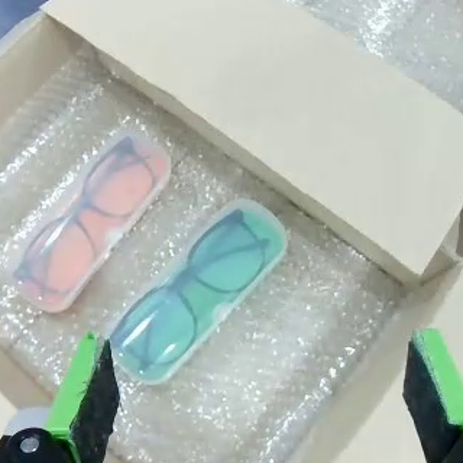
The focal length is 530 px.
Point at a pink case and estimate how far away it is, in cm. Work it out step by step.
Position in the image: (91, 220)
Endpoints: (28, 300), (153, 143)
Span in the image = sqrt((153 - 28)^2 + (300 - 143)^2) = 201 px
Actual span ≈ 17.2 cm
Distance = focal length * actual span / span in the image = 530 * 17.2 / 201 = 45.4 cm
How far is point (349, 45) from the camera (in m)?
0.37
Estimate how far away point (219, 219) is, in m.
0.41
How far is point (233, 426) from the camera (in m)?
0.38
